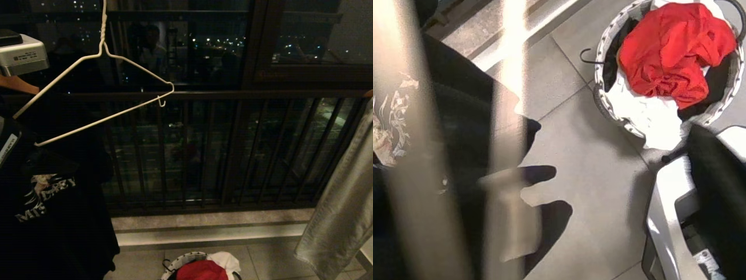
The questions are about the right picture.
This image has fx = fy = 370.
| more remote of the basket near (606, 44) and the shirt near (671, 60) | the basket |
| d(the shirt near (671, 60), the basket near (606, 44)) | 206 millimeters |
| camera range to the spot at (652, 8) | 973 millimeters |
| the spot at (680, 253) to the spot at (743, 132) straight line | 363 millimeters |
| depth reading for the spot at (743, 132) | 1009 millimeters |
